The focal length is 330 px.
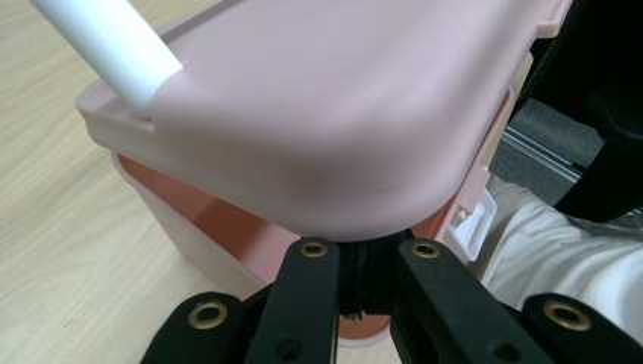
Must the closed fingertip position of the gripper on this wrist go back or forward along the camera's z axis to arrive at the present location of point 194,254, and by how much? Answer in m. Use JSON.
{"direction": "forward", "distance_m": 0.104}

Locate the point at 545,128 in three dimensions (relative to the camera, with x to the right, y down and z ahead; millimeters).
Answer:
(924, -223, 1348)

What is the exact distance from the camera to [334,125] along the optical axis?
71 millimetres

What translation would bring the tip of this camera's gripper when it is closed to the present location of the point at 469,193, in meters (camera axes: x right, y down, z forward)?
(0.069, -0.001, 0.062)

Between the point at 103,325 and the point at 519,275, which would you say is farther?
the point at 519,275

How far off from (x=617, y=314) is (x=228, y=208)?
0.35 metres

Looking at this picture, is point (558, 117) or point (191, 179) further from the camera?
point (558, 117)

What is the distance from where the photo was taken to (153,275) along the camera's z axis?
24.7cm

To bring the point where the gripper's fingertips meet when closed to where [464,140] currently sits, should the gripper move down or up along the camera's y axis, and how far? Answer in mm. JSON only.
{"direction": "up", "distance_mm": 19}

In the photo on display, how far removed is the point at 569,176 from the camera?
48.50 inches

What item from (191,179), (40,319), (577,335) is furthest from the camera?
(40,319)

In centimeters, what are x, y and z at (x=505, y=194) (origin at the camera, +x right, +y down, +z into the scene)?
(23.5, 1.6, 41.7)

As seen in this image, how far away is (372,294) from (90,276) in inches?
9.55

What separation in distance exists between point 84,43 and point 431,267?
0.10 meters

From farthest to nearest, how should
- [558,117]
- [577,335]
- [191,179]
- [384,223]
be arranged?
[558,117], [191,179], [384,223], [577,335]

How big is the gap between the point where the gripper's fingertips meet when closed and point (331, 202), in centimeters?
3.6

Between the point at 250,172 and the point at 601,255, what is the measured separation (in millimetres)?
373

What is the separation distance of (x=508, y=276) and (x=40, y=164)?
0.46 metres

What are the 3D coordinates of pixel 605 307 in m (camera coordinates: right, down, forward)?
(0.247, 0.109, 0.284)

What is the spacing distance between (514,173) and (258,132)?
1.34 meters

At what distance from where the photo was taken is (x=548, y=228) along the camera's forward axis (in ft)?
1.24

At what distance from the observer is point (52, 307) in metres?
0.23

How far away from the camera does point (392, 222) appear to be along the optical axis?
0.08 metres

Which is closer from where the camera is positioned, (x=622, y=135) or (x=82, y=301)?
(x=82, y=301)

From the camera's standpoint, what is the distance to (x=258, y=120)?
0.08 meters

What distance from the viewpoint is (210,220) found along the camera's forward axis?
272 mm

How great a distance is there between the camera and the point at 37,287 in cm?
23.0
